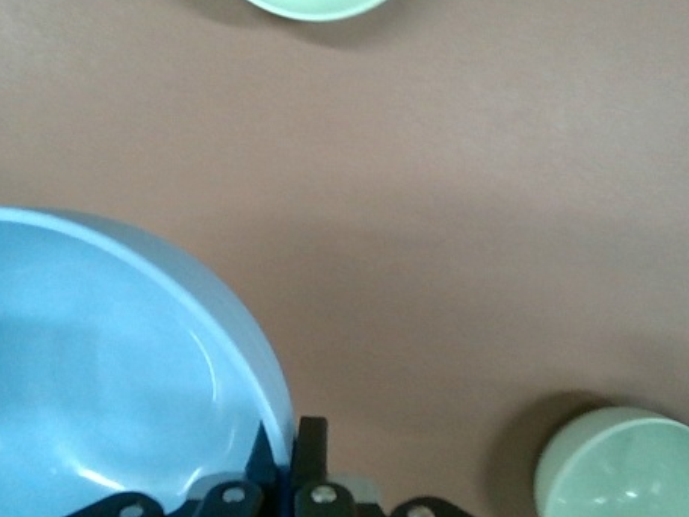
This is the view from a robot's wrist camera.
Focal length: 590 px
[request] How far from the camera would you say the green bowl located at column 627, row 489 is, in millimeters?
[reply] I'd estimate 468 millimeters.
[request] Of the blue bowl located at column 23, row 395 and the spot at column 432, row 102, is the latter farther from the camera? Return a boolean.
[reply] true
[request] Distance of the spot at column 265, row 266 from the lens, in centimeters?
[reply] Close to 38.7 centimeters.
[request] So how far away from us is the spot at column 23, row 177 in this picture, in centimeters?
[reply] I'd estimate 34.6 centimeters.
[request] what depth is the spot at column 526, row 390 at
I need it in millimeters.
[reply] It's about 446 millimeters away.
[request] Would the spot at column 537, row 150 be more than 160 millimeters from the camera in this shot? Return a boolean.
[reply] true
